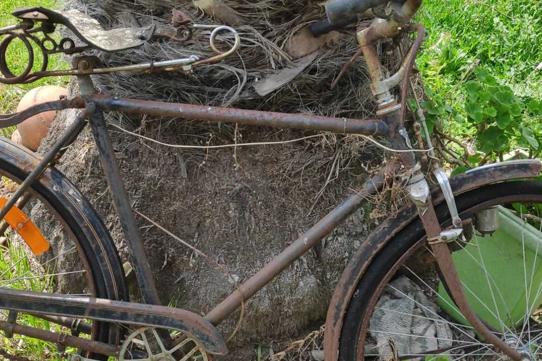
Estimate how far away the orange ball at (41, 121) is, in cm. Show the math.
Endpoints: (56, 85), (24, 146)
Actual size ≈ 32.9 cm
Apparent size = √((56 - 24)² + (146 - 85)²) = 69 px
Focal length ≈ 600 px
Depth = focal length · actual size / apparent size = 600 · 32.9 / 69 = 286.1 cm
